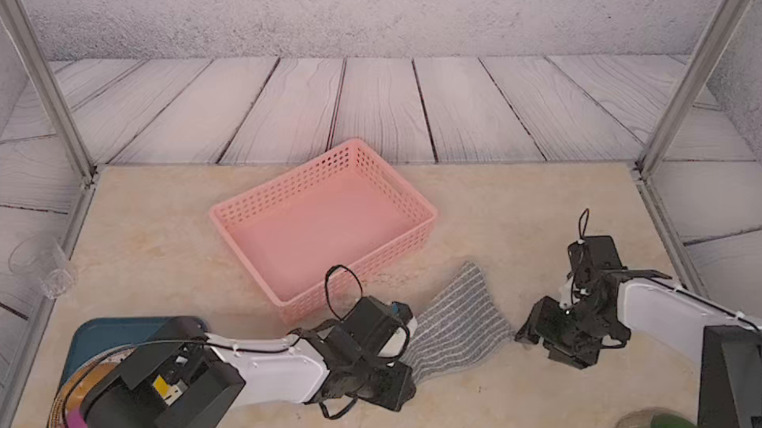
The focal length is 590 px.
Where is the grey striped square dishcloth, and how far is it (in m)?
(457, 319), 0.930 m
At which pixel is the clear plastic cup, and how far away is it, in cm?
(39, 260), 104.3 cm
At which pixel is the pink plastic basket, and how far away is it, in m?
(345, 208), 1.143 m
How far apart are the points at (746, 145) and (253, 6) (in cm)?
85.1
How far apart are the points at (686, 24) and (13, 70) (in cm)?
116.7
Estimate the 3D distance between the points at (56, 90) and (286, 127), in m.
0.435
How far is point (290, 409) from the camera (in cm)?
90.9
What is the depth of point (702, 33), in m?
1.038
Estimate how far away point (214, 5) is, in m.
1.006
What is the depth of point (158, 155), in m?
1.258
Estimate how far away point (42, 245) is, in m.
1.023
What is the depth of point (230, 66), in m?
1.093
